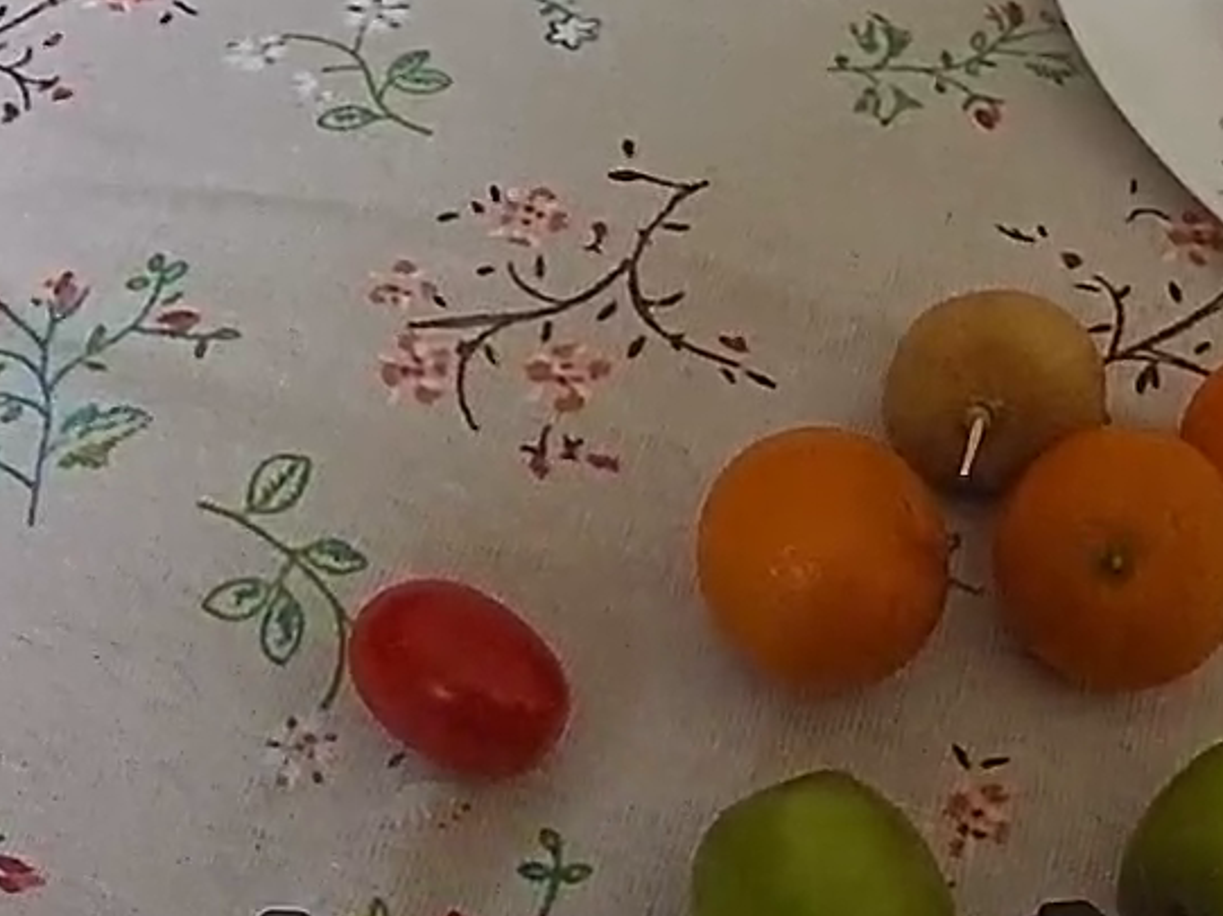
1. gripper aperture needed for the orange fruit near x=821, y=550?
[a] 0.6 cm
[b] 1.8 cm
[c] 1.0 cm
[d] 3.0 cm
d
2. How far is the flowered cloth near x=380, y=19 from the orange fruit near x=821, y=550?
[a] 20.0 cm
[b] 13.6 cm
b
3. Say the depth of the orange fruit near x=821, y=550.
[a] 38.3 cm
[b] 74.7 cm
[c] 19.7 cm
c
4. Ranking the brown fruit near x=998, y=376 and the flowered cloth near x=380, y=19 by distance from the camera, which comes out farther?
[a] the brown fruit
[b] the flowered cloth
b
